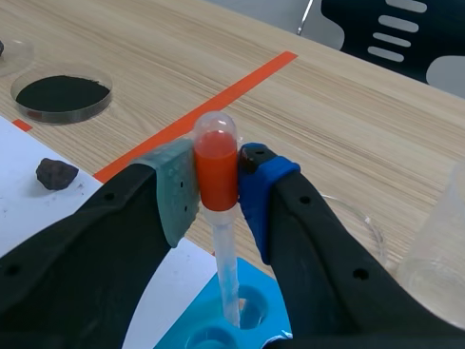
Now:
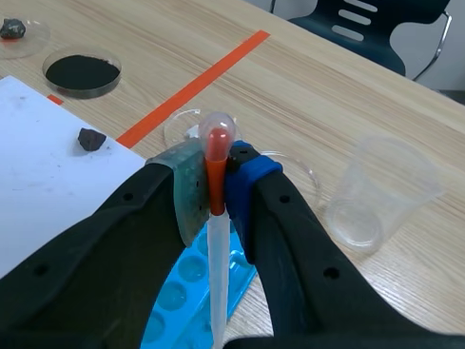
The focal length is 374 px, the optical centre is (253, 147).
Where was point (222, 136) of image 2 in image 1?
moved
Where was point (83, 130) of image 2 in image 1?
[45, 161]
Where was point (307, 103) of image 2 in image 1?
[351, 129]
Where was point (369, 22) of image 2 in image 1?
[402, 58]
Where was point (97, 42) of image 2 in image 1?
[89, 62]
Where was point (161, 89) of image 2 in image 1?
[161, 114]
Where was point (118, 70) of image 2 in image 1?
[108, 91]
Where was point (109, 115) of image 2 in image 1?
[90, 144]
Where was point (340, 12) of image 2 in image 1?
[370, 49]
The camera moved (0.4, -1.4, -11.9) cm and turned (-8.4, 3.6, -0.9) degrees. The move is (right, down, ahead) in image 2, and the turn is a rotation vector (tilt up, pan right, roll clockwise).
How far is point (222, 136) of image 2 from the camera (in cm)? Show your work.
Same point in image 1: it moved, so can't triangulate
Depth by eye ~ 10.8 cm
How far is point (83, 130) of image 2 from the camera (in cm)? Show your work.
Same point in image 1: (45, 161)
Lens distortion: small
Without the rotation = (45, 161) rotated by (8.4, -3.6, 0.9) degrees = (12, 102)
Parallax in x = 12 - 83 = -71 px
Pixels from centre = 12 - 253 = -241 px
Depth = (focal length * move right - pixels from centre * move ahead) / parallax = (374 * 0.4 - (-241) * (-11.9)) / (-71) = (149.6 - 2867.9) / (-71) = -2718.3 / (-71) = 38.3 cm
